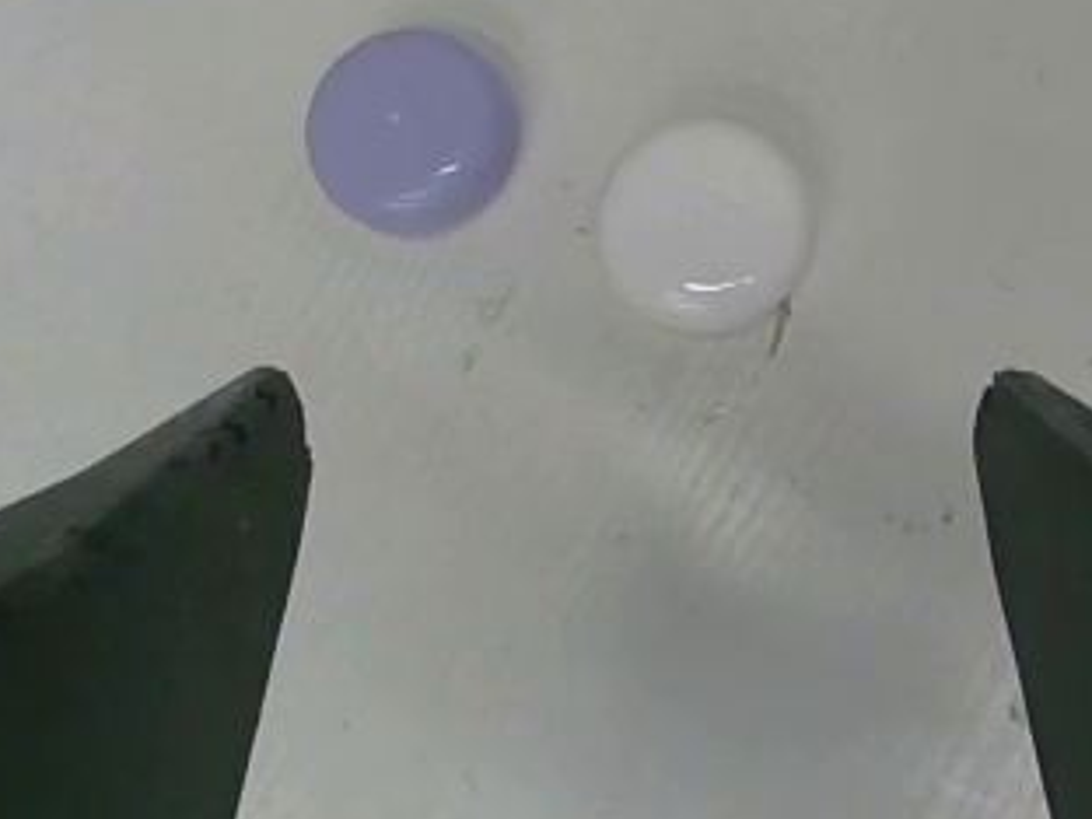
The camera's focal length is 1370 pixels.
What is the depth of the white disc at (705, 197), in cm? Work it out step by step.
Actual size ≈ 4.9 cm
Edge pixels: (705, 120), (705, 334)
Size in pixels = 334 - 120 = 214 px
Depth = focal length · actual size / size in pixels = 1370 · 4.9 / 214 = 31.4 cm
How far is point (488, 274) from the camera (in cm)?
32.6
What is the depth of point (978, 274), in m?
0.311
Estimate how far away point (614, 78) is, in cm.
33.2
